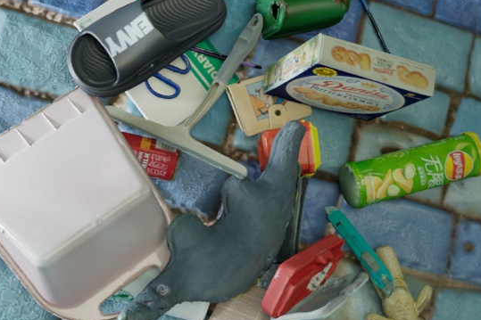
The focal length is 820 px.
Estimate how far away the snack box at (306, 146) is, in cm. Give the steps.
Endpoints: (257, 148), (320, 148)
Real size ≈ 9.0 cm
Size in the image = 320 - 257 = 63 px
Distance from the camera = focal length × real size / size in the image = 820 × 9.0 / 63 = 117.1 cm
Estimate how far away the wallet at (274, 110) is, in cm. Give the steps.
Endpoints: (240, 128), (310, 106)
Real size ≈ 10.9 cm
Size in the image = √((310 - 240)² + (128 - 106)²) = 73 px
Distance from the camera = focal length × real size / size in the image = 820 × 10.9 / 73 = 122.4 cm
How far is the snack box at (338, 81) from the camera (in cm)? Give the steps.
Endpoints: (278, 60), (425, 99)
Real size ≈ 21.5 cm
Size in the image = √((425 - 278)² + (99 - 60)²) = 152 px
Distance from the camera = focal length × real size / size in the image = 820 × 21.5 / 152 = 116.0 cm
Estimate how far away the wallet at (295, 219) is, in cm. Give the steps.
Endpoints: (306, 176), (281, 263)
Real size ≈ 12.6 cm
Size in the image = √((306 - 281)² + (263 - 176)²) = 91 px
Distance from the camera = focal length × real size / size in the image = 820 × 12.6 / 91 = 113.5 cm
